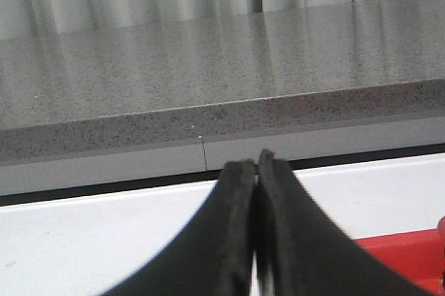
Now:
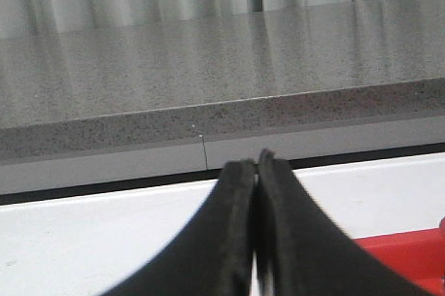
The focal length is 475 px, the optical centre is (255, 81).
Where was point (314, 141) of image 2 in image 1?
[313, 141]
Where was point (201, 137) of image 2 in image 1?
[201, 138]
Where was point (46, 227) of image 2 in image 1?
[46, 228]
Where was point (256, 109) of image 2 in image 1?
[256, 110]
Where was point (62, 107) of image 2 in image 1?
[62, 108]
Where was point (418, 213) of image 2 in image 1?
[417, 213]
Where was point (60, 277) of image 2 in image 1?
[60, 277]
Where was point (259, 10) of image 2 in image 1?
[259, 11]
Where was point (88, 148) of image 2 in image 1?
[88, 148]
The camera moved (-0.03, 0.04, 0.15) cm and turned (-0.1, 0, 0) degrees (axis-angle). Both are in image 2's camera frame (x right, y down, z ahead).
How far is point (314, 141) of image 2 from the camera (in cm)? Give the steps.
Same point in image 1: (313, 141)
Lens distortion: small
Corrected for the turn = (313, 141) rotated by (0.1, 0, 0) degrees = (313, 140)
Parallax in x = 313 - 314 = -1 px, too small to triangulate
Depth ~ 57.7 cm
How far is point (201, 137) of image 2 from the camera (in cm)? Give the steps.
Same point in image 1: (201, 138)
Lens distortion: small
Corrected for the turn = (201, 138) rotated by (0.1, 0, 0) degrees = (201, 137)
Parallax in x = 201 - 201 = 0 px, too small to triangulate
Depth ~ 56.5 cm
